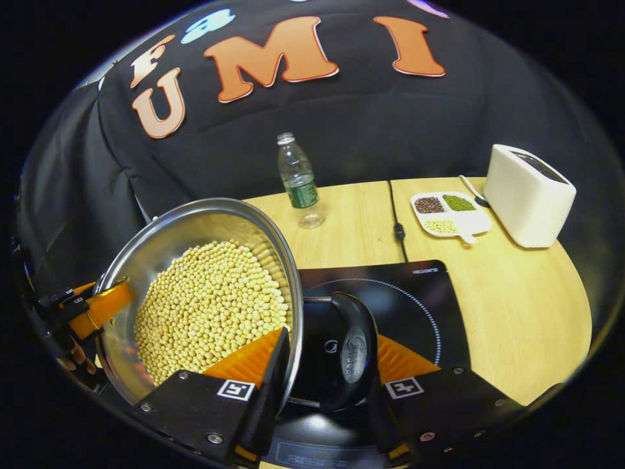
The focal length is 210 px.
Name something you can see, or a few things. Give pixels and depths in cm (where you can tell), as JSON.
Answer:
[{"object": "black induction cooktop", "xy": [400, 299], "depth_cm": 22.9}, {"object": "pot", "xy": [185, 234], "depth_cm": 23.6}, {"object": "wooden table", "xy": [524, 312]}, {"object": "black cable", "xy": [397, 225]}, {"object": "white box-shaped appliance", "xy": [527, 195]}, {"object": "water bottle", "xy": [299, 182]}]

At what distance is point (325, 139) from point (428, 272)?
19.88 inches

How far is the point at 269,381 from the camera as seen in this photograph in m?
0.07

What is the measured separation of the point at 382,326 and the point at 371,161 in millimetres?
540

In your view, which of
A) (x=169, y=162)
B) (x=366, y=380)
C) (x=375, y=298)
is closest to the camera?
(x=366, y=380)

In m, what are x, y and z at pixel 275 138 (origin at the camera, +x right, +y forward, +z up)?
(-0.111, 0.595, 0.338)

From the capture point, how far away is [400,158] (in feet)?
1.85

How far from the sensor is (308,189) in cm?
40.3

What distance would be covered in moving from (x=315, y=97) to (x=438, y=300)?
0.60 metres

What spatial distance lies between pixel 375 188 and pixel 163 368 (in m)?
0.61

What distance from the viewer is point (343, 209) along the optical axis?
1.665 feet

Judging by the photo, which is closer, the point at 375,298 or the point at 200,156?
the point at 375,298

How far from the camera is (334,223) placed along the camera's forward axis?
1.537 feet

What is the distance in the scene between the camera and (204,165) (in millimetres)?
704

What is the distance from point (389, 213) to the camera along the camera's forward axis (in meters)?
0.45

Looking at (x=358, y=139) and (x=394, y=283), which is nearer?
(x=394, y=283)

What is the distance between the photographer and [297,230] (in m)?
0.48

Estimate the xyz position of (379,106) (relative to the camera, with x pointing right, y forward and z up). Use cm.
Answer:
(18.0, 46.9, 40.3)
